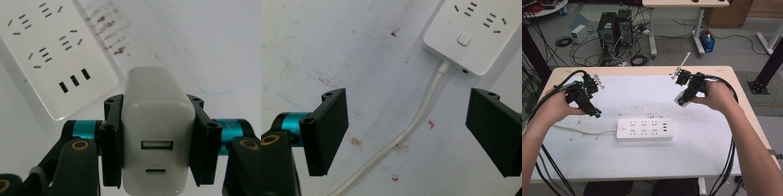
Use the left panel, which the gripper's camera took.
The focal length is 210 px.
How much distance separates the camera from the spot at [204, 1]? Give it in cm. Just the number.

26.7

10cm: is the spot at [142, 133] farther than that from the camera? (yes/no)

No

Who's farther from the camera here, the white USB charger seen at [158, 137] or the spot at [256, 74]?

spot at [256, 74]

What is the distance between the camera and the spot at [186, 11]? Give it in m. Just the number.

0.265

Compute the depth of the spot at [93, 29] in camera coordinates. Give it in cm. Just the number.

25.6

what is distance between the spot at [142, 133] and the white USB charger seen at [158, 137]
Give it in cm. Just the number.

0.7

